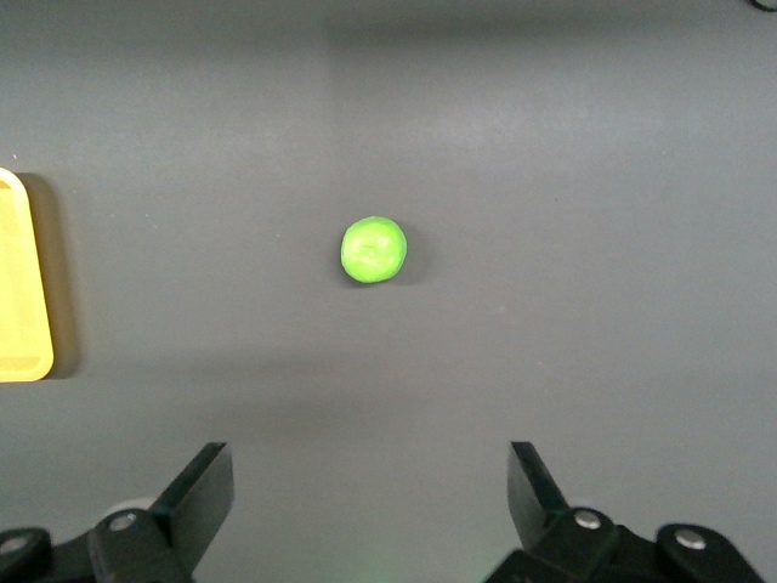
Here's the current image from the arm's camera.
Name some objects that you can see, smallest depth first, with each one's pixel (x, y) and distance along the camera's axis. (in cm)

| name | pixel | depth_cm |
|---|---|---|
| green ball | [373, 249] | 52.1 |
| yellow plastic tray | [26, 344] | 60.7 |

